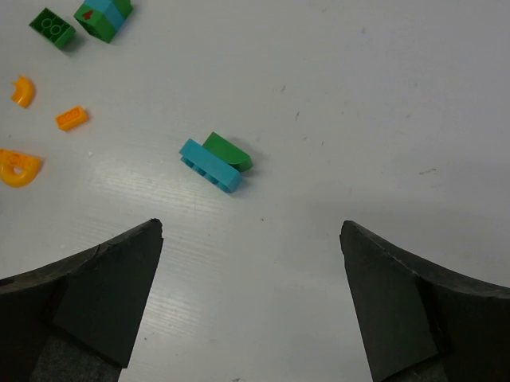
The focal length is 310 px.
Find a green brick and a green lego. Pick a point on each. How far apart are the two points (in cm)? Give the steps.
Green brick: at (98, 27), depth ~ 36.6 cm
Green lego: at (46, 24), depth ~ 38.0 cm
Gap in the image plane ~ 7.2 cm
Depth gap = 38.0 - 36.6 = 1.4 cm
Straight-line distance = sqrt(gap in the image plane**2 + depth gap**2) = sqrt(7.2**2 + 1.4**2) = 7.3 cm
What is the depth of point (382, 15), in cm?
36.7
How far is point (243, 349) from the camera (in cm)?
30.2
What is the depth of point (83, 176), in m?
0.353
